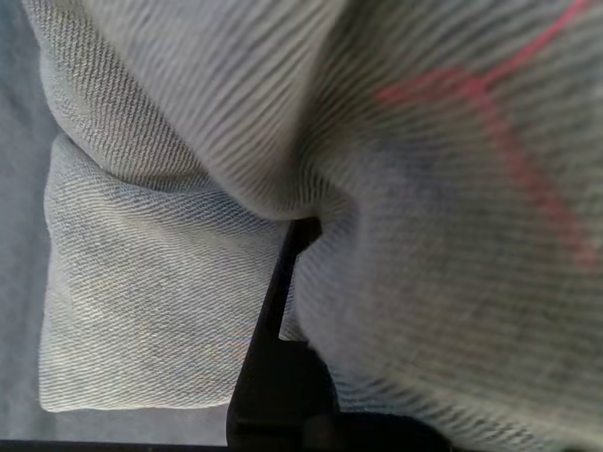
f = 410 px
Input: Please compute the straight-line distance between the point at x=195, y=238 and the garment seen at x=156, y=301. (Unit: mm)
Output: 24 millimeters
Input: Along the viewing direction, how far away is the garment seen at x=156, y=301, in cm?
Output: 13.2 centimeters
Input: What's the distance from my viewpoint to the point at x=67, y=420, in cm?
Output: 16.1 centimeters
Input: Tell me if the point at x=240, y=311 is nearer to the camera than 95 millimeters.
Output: No
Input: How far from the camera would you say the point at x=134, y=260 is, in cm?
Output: 13.0 centimeters
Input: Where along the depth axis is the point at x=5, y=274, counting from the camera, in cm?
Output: 14.4 centimeters
